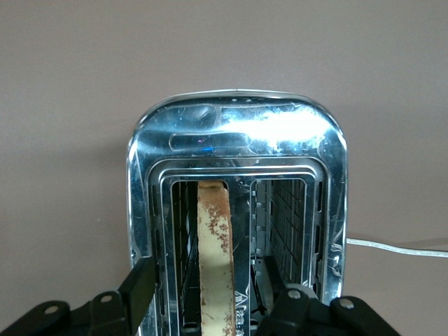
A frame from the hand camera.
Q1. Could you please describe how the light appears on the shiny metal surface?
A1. Bright, with a strong glare

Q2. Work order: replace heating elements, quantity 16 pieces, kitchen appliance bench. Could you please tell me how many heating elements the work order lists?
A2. 16 pieces

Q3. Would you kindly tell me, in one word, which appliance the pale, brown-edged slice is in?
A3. Toaster

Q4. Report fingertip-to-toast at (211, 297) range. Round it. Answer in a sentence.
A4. The distance from the fingertips to the toast at (211, 297) is 2 cm.

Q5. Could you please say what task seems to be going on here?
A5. A robot gripper seems to be putting a slice of bread into a toaster or taking it out.

